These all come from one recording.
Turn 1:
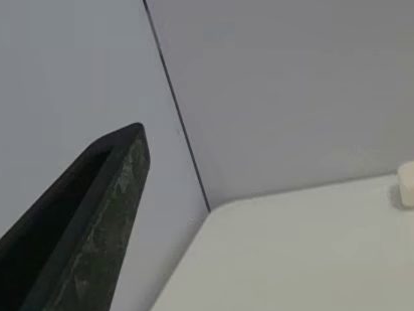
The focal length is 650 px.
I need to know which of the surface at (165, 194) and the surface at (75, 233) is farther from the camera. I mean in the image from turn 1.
The surface at (165, 194)
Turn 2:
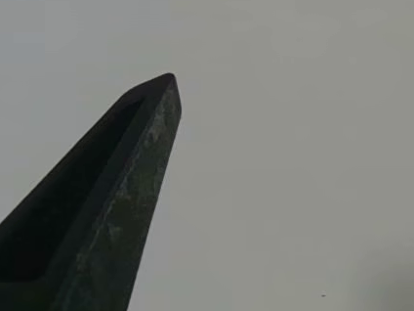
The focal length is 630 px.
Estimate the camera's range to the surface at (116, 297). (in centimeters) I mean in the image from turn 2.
About 9.4 cm
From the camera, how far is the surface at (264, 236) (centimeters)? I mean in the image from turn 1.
About 66.1 cm
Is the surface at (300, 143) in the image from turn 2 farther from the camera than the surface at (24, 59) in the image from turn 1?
No
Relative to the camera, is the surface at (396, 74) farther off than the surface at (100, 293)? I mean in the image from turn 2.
Yes
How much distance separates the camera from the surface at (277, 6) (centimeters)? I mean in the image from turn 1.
About 65.8 cm
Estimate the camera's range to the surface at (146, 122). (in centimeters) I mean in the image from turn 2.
About 10.8 cm
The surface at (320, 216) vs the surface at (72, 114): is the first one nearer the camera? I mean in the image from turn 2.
Yes
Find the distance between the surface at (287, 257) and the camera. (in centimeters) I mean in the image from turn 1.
About 61.0 cm
